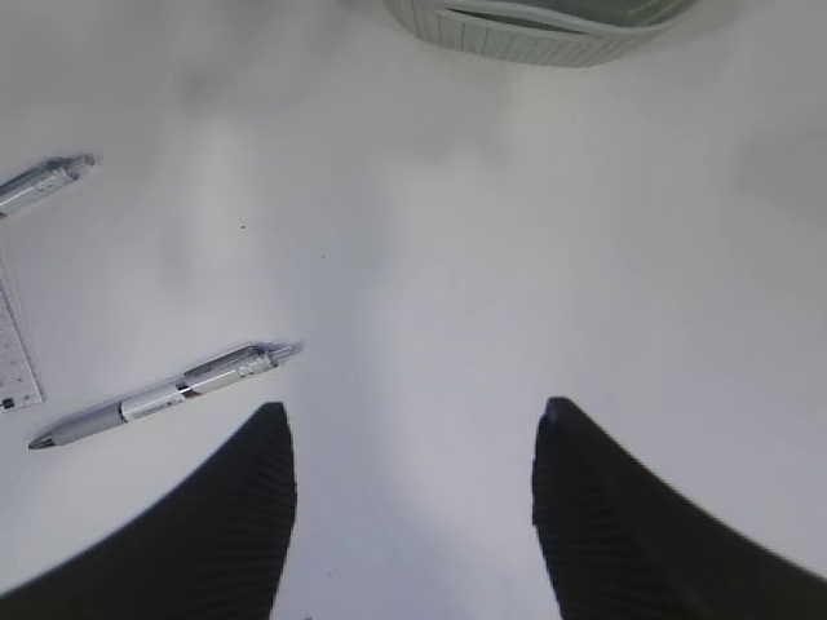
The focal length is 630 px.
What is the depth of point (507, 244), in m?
0.343
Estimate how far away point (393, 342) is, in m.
0.346
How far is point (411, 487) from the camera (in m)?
0.349
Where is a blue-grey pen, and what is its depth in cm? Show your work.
Pixel: (251, 361)
Opposite edges: (29, 444), (292, 345)
Apparent span = sqrt((292 - 29)^2 + (444 - 345)^2) = 281 px
Physical span: about 14.9 cm
Depth = focal length * physical span / apparent span = 630 * 14.9 / 281 = 33.4 cm
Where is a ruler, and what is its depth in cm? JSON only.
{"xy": [21, 393], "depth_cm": 34.7}
